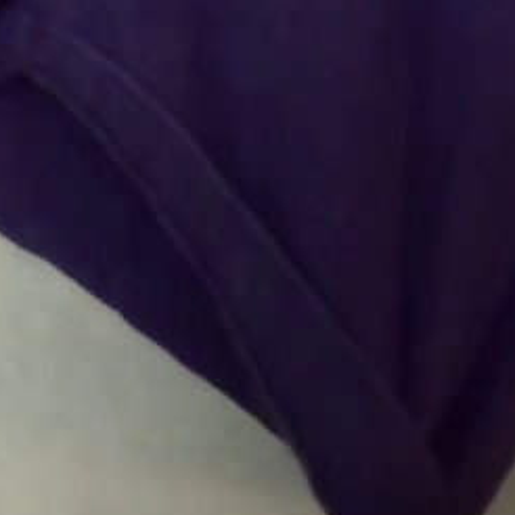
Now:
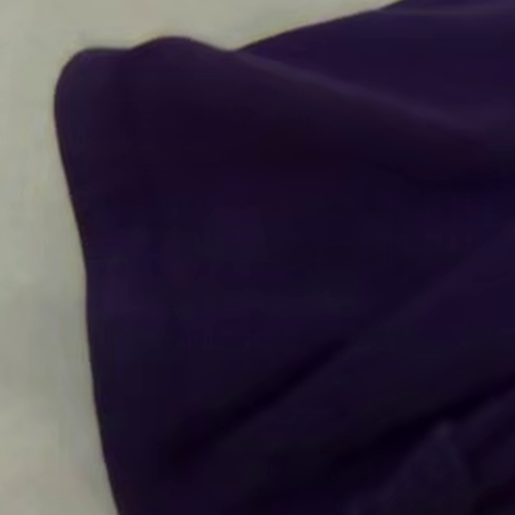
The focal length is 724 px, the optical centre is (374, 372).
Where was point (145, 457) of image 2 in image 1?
out of view
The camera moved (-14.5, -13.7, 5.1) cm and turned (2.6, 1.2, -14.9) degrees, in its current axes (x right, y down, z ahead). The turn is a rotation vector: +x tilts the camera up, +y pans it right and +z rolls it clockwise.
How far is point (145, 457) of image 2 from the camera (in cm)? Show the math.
In image 1: out of view, so can't triangulate
Depth ≈ 14.3 cm
